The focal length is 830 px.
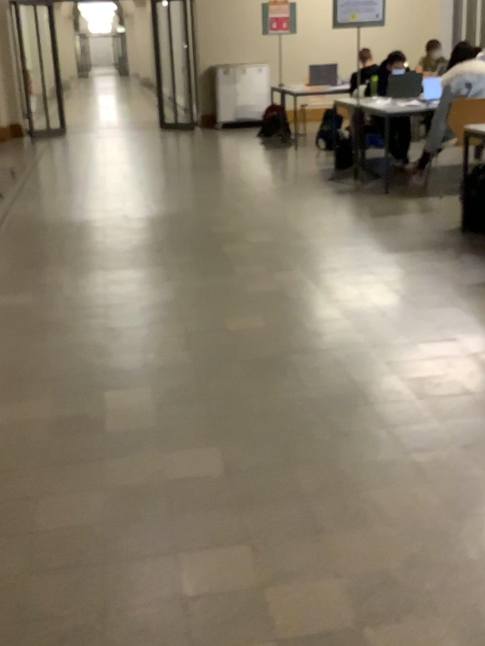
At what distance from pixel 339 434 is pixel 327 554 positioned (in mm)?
733

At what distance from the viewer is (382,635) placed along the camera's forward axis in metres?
1.98

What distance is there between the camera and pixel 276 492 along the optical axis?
8.54 feet

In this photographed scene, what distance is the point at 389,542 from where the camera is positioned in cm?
234

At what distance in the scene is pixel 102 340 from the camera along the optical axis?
392 centimetres

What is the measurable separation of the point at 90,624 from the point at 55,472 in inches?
31.2

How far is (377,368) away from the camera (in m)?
3.56

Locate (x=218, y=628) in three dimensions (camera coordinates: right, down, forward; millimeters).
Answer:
(-57, 726, 2008)

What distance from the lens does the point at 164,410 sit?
10.5 ft

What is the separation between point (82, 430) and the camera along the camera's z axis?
3036 millimetres

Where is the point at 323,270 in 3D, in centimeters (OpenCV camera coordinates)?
(48, -31, 491)

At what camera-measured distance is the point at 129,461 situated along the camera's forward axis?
2.81 metres

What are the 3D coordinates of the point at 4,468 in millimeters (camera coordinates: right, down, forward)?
(-786, 483, 2769)

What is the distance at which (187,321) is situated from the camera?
416 centimetres
